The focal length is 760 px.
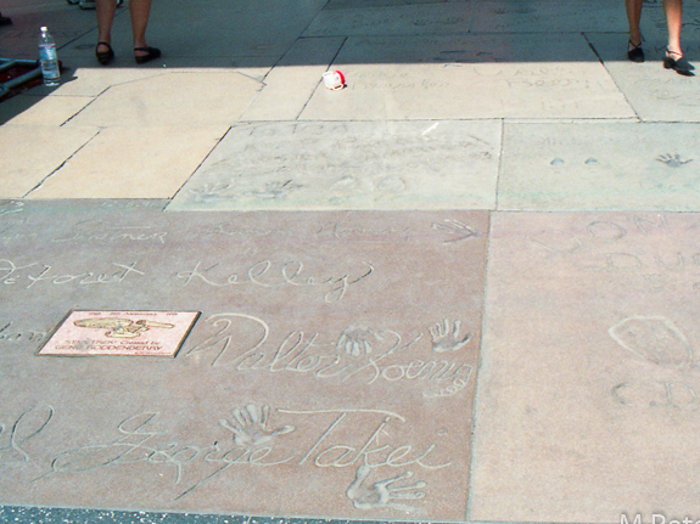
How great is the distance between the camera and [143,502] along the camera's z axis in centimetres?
226

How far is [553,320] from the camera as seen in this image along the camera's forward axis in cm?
295

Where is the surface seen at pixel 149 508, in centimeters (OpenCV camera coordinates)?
(-59, 73, 224)

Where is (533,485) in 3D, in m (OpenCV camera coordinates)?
(0.54, 0.66, 2.24)

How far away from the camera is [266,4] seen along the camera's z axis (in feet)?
27.6

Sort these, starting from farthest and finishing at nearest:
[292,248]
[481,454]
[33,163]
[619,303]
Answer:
[33,163]
[292,248]
[619,303]
[481,454]

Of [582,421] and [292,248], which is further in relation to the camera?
[292,248]

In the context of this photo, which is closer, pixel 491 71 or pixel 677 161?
pixel 677 161

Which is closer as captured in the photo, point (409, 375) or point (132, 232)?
point (409, 375)

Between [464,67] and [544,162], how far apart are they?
1.90 metres

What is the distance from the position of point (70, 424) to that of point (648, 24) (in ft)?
19.9

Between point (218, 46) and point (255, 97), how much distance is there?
61.6 inches

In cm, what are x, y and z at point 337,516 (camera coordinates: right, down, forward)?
(-4, 73, 218)

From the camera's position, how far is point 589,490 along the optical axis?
7.23 ft

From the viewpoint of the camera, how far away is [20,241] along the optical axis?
3795 millimetres

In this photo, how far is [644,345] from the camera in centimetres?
276

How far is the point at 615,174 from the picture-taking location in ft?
13.3

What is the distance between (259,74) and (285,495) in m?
4.44

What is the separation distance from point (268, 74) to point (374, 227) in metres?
2.82

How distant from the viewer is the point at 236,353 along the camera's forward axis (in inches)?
114

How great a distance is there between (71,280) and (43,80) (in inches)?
134

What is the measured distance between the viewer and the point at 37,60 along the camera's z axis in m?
6.52

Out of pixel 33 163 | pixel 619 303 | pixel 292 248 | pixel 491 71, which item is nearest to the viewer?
pixel 619 303
